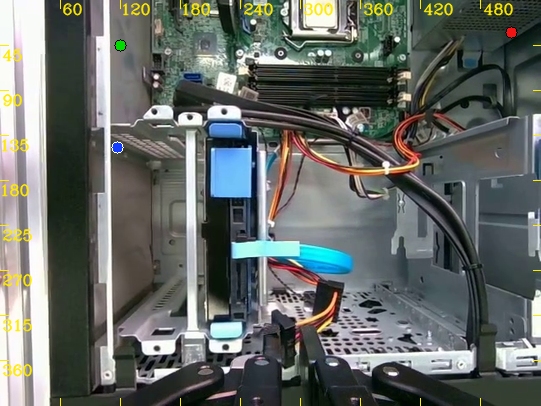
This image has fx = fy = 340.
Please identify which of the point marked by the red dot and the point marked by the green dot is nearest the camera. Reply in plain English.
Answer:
The point marked by the green dot is the nearer one.
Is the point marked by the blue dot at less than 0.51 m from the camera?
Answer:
Yes
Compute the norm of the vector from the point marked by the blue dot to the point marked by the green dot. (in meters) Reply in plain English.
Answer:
Approximately 0.071 m.
